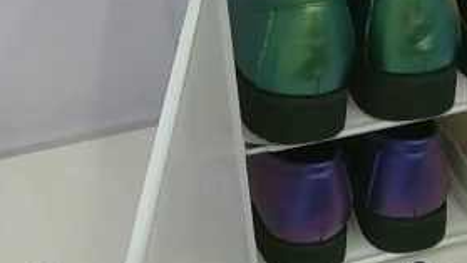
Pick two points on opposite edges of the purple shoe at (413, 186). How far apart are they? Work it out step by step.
Physical size ≈ 7.5 cm
Edge pixels: (354, 196), (447, 181)
Size in pixels = √((447 − 354)² + (196 − 181)²) = 94 px
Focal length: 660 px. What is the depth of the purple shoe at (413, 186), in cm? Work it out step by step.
Distance = focal length × physical size / size in pixels = 660 × 7.5 / 94 = 52.7 cm
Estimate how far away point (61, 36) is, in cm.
67.5
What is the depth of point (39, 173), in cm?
69.7
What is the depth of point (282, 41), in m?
0.418
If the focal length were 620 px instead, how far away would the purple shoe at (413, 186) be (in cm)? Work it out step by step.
Distance = focal length × physical size / size in pixels = 620 × 7.5 / 94 = 49.5 cm
